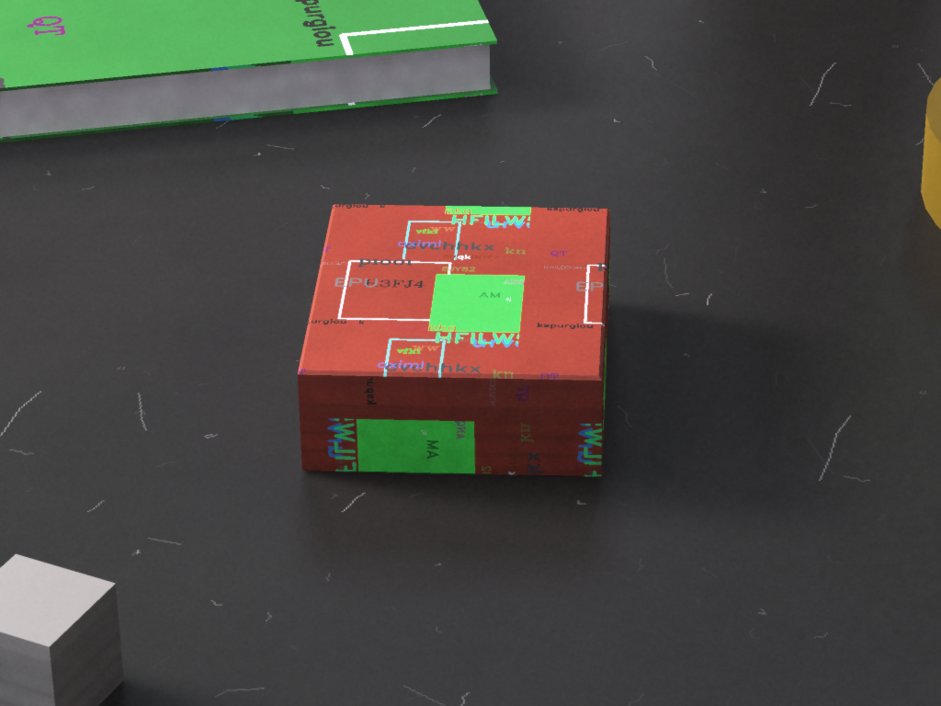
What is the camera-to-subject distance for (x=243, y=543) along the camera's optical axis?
0.725 metres

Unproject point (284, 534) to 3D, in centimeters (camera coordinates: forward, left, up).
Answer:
(72.9, 4.3, -4.2)

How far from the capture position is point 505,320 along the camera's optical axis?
0.756m

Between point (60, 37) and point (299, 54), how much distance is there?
72 millimetres

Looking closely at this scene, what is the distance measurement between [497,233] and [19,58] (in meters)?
0.189

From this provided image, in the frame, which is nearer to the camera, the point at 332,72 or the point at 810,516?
the point at 810,516

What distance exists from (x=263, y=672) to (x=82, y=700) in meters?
0.041

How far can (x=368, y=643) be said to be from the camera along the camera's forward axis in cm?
69.1

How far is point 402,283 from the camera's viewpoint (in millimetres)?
772

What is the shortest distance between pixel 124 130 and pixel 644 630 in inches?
11.18

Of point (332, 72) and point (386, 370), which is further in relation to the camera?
point (332, 72)

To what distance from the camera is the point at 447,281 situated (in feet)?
2.534

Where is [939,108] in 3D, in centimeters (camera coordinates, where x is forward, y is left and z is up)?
(85.9, -12.8, 6.6)

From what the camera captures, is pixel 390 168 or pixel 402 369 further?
pixel 390 168

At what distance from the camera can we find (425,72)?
3.017 ft

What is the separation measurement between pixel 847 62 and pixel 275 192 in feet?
0.605

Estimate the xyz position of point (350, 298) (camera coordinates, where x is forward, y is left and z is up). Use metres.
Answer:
(0.766, 0.029, 0.013)

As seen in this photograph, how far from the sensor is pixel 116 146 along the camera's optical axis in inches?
35.44

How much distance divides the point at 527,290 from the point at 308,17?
0.194 m

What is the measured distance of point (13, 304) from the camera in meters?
0.823

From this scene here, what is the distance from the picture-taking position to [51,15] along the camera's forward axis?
937 millimetres
